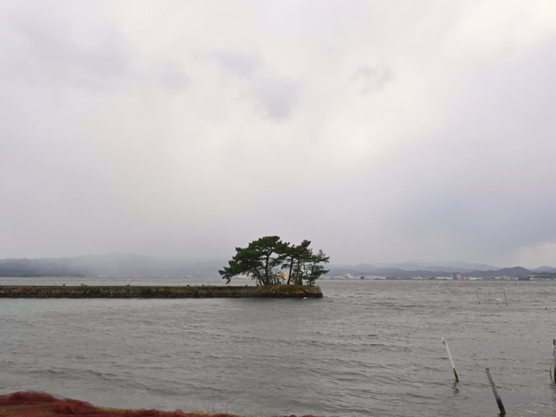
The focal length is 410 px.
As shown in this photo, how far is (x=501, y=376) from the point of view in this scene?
1807cm

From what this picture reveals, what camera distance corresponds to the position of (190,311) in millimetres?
46441

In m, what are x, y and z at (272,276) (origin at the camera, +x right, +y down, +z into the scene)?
(-1.06, 12.30, 73.74)

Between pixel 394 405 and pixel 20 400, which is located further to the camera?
pixel 394 405

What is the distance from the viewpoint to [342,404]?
13.4m

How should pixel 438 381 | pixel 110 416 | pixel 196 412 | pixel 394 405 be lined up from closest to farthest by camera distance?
1. pixel 110 416
2. pixel 196 412
3. pixel 394 405
4. pixel 438 381

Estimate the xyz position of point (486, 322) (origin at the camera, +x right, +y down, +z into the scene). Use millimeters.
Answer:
(19177, 10666, 39602)

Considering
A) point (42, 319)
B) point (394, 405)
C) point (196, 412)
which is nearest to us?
point (196, 412)

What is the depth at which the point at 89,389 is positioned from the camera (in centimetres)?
1418

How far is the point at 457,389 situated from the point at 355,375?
378cm

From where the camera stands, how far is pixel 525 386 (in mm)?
16495

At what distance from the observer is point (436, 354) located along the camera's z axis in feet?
72.8

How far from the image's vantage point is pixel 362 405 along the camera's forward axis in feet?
43.7

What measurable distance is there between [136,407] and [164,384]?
291cm

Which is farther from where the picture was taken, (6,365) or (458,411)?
(6,365)

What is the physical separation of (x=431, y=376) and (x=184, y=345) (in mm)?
13542

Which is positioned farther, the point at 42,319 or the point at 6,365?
the point at 42,319

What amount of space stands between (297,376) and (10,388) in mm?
10788

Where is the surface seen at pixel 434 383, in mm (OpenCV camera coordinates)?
(5986, 6809, 16304)

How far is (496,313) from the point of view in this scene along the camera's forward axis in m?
49.4

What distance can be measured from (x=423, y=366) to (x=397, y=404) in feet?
21.1

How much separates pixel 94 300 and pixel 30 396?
5737cm

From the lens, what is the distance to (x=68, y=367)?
17.4 metres
